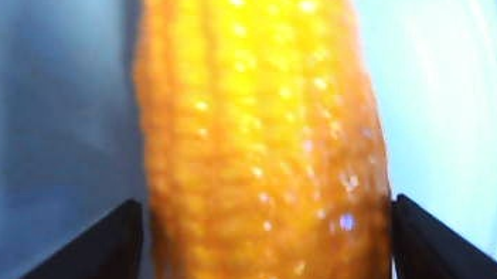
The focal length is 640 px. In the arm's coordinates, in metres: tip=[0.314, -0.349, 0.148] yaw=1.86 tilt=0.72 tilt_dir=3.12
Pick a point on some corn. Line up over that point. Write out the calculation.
Corn: at (265, 156)
Going straight down, the gripper lands at: (273, 216)
Offset right in the picture: about -0.007 m
Offset up in the picture: about 0.008 m
Picture right, in the arm's axes = (cos(yaw), sin(yaw)) = (cos(1.86), sin(1.86)) = (-0.285, 0.958)
Picture up, in the arm's axes = (-sin(yaw), cos(yaw)) = (-0.958, -0.285)
Move = offset right * picture right + offset up * picture up = -0.007 * (-0.285, 0.958) + 0.008 * (-0.958, -0.285) = (-0.006, -0.009) m
Goal = tip + move = (0.314, -0.349) + (-0.006, -0.009) = (0.308, -0.358) m
Distance to move = sqrt((-0.006)^2 + (-0.009)^2) = 0.011 m
Lined up before the move (within 0.02 m)? 0.011 < 0.02, so yes
